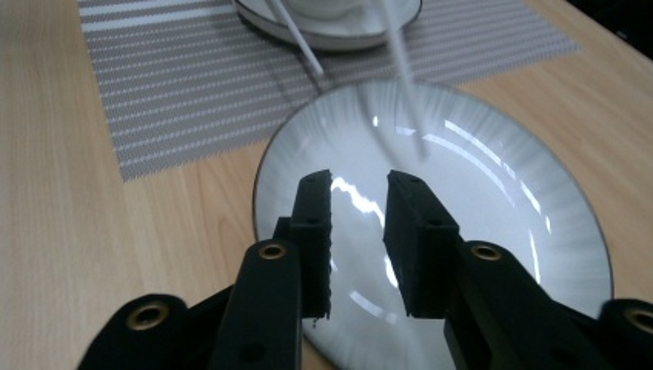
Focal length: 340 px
Operator: Depth comparison between pixel x=142, y=108 and pixel x=513, y=108: which is farther?
Robot: pixel x=513, y=108
Operator: How far away does pixel x=367, y=273 sit from the point where this was shot in centimeters? A rough figure will do.
Robot: 17 cm
Operator: What distance is there between pixel x=367, y=273 and pixel x=468, y=23 in centimeters? A rough figure will do.
Robot: 31 cm
Operator: Depth-wise, pixel x=147, y=36 or pixel x=70, y=173: which comes first?
Robot: pixel x=70, y=173
Operator: What's the camera's distance to pixel x=468, y=23 in centimeters? A rough figure will do.
Robot: 35 cm
